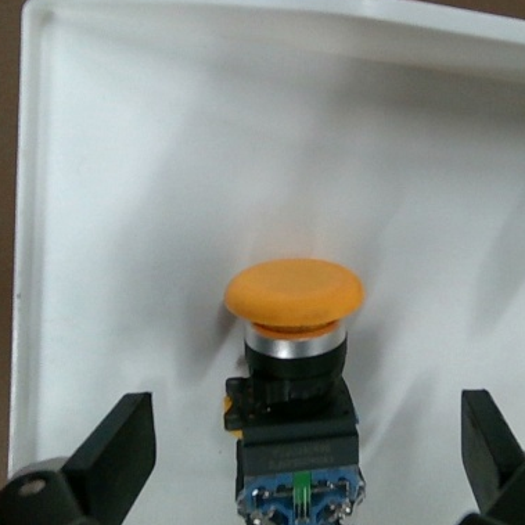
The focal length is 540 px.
**To tow the drawer near (105, 148) further from the centre of the photo, which side of it should the rope be tied to, left or right?**
left

**Which way does the drawer near (105, 148) travel if it's shoved inward, toward the photo's middle, left or right?**
right

